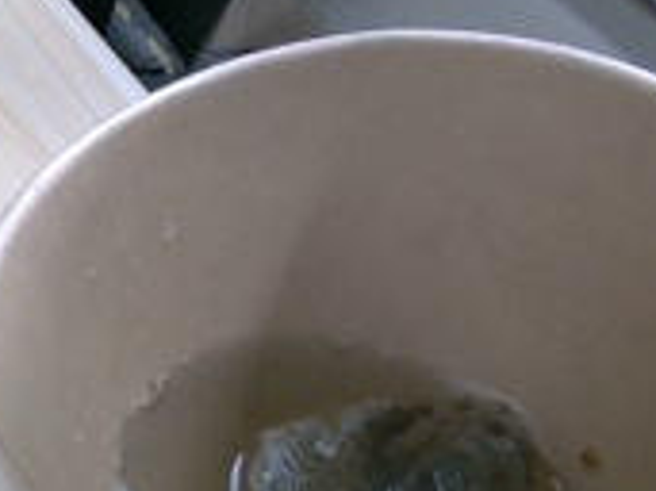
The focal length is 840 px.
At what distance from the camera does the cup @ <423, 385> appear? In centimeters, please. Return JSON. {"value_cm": 12.9}
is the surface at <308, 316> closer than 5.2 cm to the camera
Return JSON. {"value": false}
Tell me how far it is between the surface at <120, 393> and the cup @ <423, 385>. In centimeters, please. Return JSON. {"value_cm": 5.3}
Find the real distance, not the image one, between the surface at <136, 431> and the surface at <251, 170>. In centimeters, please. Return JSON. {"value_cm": 3.4}
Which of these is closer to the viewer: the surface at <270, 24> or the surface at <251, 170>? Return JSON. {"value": "surface at <251, 170>"}
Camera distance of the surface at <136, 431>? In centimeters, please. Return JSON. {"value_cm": 9.6}
